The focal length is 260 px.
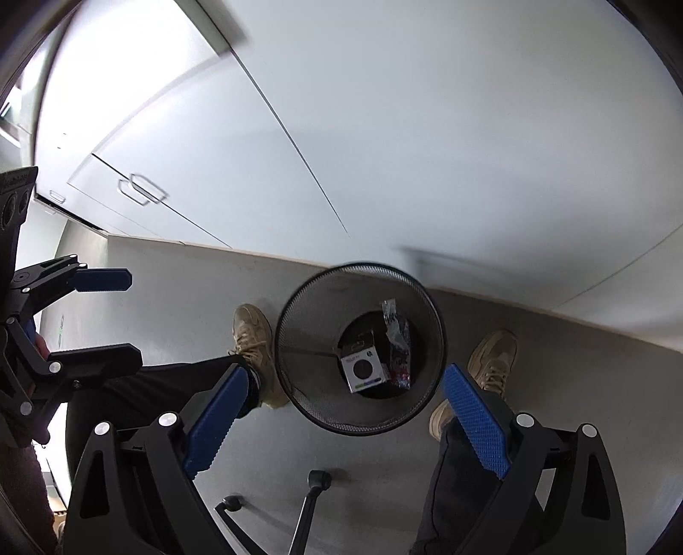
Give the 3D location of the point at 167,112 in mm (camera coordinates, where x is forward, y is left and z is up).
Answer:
(171, 179, 184)

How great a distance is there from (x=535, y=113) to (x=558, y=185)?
7.9cm

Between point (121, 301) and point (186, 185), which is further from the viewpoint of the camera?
point (121, 301)

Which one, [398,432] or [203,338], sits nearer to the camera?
[398,432]

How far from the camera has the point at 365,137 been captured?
0.19 metres

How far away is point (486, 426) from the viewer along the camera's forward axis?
6.8cm

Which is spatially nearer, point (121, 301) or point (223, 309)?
point (223, 309)

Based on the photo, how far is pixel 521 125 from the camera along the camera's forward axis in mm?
118

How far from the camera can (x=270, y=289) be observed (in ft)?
2.41

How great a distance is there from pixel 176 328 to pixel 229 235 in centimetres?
47.8

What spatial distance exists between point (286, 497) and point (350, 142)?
2.665ft

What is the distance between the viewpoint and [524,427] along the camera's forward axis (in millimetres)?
59

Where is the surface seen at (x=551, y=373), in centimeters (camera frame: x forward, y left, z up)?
(46.4, -49.0, -18.4)

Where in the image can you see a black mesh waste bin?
[307,342]

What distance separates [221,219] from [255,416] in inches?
20.50

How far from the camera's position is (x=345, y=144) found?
202 millimetres

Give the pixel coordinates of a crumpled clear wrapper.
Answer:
(397, 342)

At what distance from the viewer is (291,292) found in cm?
71.0

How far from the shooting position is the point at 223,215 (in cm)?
45.3
